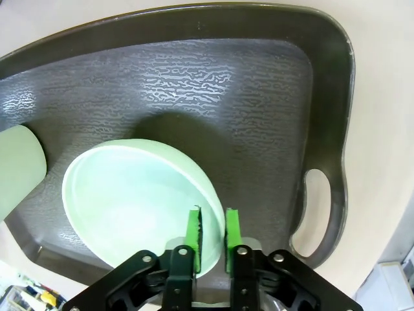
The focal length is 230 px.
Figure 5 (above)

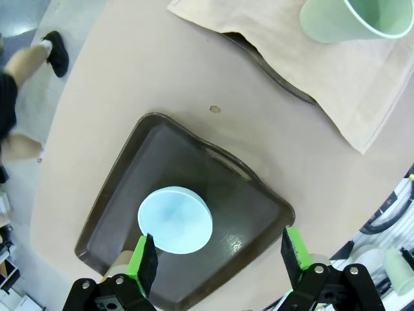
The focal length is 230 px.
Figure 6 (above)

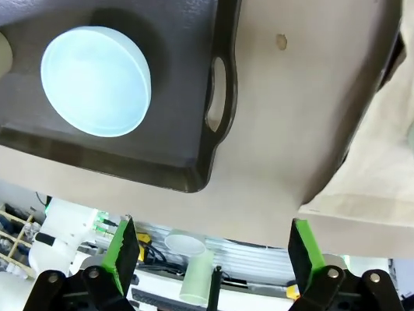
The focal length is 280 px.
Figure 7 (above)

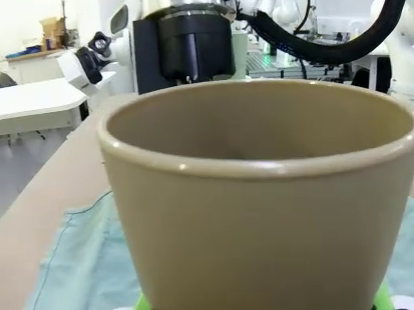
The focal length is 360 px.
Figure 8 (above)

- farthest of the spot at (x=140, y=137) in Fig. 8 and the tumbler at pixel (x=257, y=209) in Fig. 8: spot at (x=140, y=137) in Fig. 8
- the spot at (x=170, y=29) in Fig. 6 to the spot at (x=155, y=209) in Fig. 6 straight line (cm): 26.2
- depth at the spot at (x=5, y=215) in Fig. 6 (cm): 156.8
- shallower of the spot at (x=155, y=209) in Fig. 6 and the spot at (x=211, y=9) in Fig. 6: spot at (x=211, y=9) in Fig. 6
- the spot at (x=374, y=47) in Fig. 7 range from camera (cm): 21.9
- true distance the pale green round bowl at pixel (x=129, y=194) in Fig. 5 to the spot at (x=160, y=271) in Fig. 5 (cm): 8.3
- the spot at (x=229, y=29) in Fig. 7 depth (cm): 21.8
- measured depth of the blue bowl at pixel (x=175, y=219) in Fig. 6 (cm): 33.8
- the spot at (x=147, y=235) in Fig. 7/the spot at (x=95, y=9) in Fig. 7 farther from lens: spot at (x=147, y=235) in Fig. 7
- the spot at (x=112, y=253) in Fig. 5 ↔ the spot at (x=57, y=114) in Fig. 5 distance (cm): 12.6
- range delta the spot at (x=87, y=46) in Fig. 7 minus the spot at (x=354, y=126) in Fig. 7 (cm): -7.1
